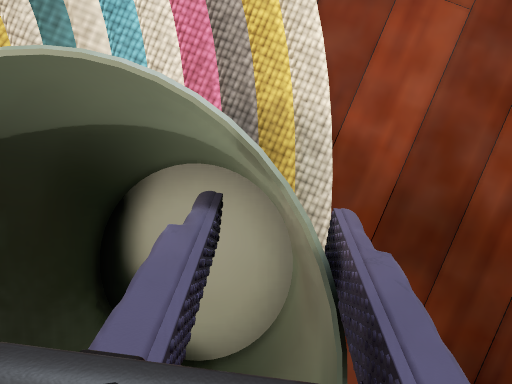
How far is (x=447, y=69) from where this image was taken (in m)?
0.46

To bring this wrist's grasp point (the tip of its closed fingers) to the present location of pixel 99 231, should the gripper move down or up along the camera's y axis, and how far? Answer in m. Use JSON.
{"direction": "down", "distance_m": 0.028}

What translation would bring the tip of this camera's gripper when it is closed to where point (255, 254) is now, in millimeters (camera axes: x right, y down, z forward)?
(-9, 51, 259)

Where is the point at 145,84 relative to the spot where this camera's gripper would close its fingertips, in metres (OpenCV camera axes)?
(-0.056, -0.061, -0.018)

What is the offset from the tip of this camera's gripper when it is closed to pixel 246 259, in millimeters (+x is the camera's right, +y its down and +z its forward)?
(-19, 57, 259)

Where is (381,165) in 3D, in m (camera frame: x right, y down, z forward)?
(0.133, -0.028, 0.464)

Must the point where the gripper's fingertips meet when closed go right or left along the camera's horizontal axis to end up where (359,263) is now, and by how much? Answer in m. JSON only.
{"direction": "right", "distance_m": 0.026}

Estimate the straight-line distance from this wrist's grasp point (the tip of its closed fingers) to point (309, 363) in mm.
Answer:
93

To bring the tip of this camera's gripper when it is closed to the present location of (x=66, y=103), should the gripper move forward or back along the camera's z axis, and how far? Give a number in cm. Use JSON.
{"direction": "forward", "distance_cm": 3.8}

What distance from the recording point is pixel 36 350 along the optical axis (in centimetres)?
7.4

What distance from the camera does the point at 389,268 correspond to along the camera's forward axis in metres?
0.15

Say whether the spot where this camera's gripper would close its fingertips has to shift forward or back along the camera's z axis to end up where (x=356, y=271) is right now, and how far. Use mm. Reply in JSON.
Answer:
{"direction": "back", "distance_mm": 62}

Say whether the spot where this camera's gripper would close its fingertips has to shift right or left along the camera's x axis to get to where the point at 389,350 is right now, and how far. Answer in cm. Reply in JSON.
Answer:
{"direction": "right", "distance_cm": 2.3}

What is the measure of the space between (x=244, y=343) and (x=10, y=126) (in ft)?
1.04

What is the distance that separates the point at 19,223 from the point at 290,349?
230 millimetres

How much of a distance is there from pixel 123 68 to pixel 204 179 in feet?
0.98

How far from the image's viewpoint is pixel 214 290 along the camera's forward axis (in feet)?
1.54

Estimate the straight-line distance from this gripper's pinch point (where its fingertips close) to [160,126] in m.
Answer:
0.13

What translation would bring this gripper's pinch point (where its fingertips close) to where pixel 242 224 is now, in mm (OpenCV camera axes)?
(-23, 20, 261)

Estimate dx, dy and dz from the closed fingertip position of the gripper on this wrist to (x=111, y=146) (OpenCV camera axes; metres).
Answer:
(-0.124, -0.051, 0.141)
